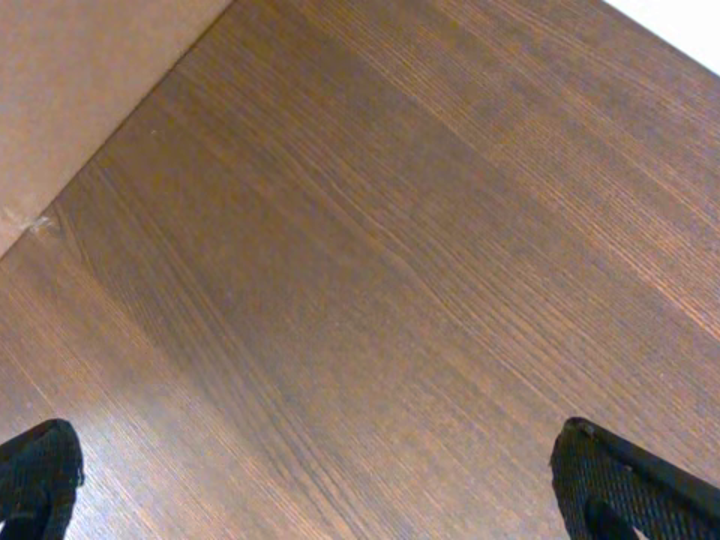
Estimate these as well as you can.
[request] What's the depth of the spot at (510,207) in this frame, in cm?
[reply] 36.4
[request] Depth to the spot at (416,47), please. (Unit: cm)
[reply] 38.8
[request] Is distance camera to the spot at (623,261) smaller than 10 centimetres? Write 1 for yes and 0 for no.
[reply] 0
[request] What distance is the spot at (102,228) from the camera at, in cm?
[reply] 39.3
